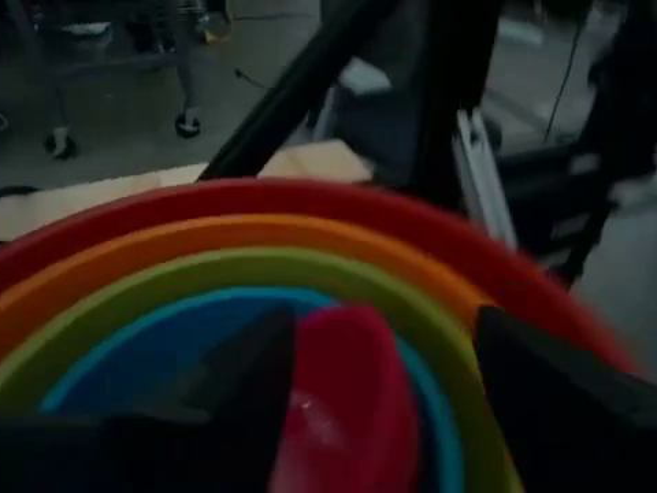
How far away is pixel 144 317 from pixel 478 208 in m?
0.198

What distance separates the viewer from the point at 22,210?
44.9cm

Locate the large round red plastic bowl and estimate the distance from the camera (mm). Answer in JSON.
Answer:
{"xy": [323, 199], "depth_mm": 250}

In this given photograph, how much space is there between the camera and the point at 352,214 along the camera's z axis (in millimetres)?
244

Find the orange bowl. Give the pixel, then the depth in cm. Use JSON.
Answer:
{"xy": [256, 236], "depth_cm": 24.1}

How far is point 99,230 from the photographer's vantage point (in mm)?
234

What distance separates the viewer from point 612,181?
40.7cm

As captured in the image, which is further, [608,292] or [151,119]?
[151,119]

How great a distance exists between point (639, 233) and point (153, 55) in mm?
2188

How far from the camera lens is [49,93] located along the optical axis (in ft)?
7.299

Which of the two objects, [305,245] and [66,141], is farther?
[66,141]

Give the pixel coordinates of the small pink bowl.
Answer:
(345,390)

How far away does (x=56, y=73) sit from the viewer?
82.51 inches

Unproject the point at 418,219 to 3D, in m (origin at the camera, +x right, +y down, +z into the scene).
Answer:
(0.046, -0.014, 0.225)

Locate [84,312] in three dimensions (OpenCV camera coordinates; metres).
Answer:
(-0.105, 0.029, 0.196)

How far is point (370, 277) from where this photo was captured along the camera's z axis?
8.53 inches

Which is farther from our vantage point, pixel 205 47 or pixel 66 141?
pixel 205 47

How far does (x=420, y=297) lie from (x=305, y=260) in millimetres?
61

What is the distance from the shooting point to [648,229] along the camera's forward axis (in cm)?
143.5

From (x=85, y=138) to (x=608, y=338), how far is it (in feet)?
6.852
